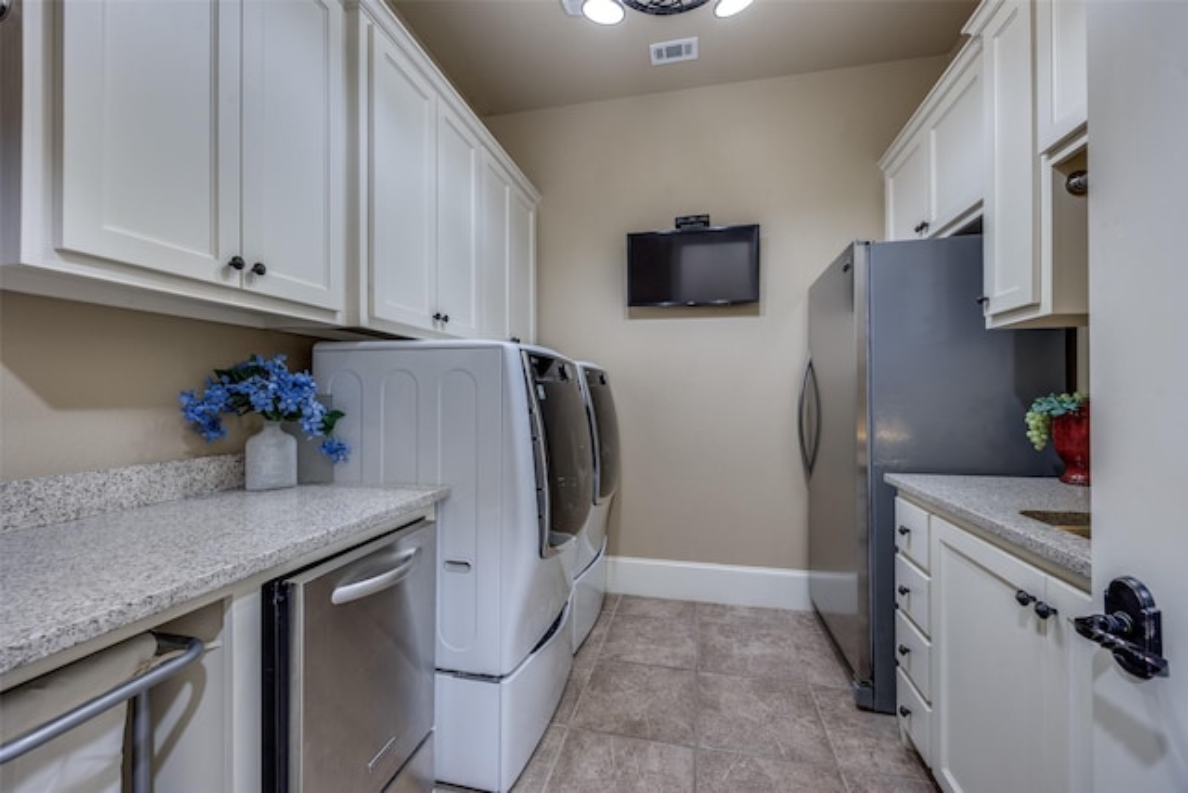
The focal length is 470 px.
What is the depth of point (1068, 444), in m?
1.511
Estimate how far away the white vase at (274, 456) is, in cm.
145.1
